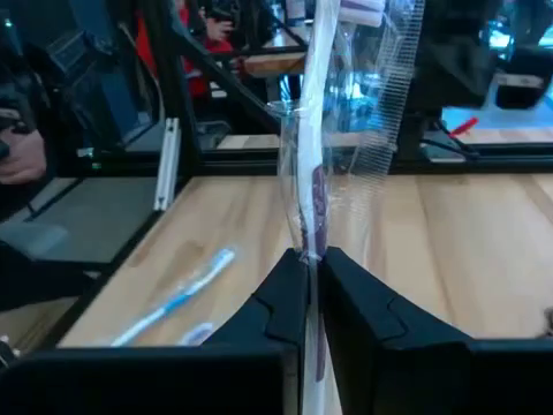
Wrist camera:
Which of the dark handle at 312,235 and the spot at pixel 150,286 is the camera farther from? -> spot at pixel 150,286
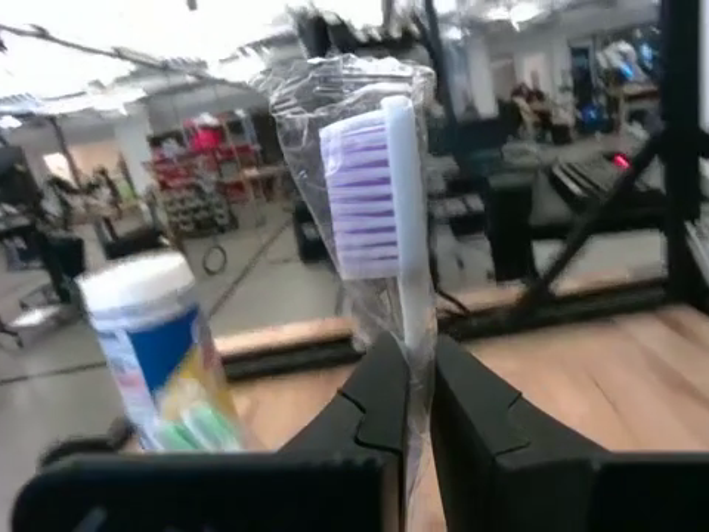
Which of the spot at pixel 557,433 and the spot at pixel 668,36 is the camera farther from? -> spot at pixel 668,36
